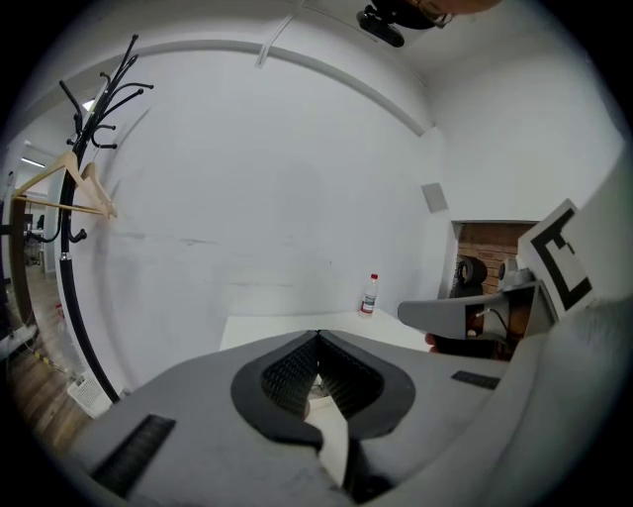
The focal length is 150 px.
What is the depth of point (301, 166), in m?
0.61
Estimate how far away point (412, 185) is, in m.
0.91
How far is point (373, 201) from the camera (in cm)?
77.7
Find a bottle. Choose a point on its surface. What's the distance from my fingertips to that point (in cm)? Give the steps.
Where the fingertips would meet: pixel (328, 320), depth ≈ 11.0 cm
Bottle: pixel (370, 294), depth ≈ 68.8 cm
Ahead = object depth - fingertip depth = 68.8 - 11.0 = 57.8 cm
Right of the fingertips ≈ 24.5 cm
Down from the fingertips ≈ 15.2 cm
Straight-line distance = sqrt(ahead^2 + right^2 + down^2) = sqrt(57.8^2 + 24.5^2 + 15.2^2) = 64.6 cm
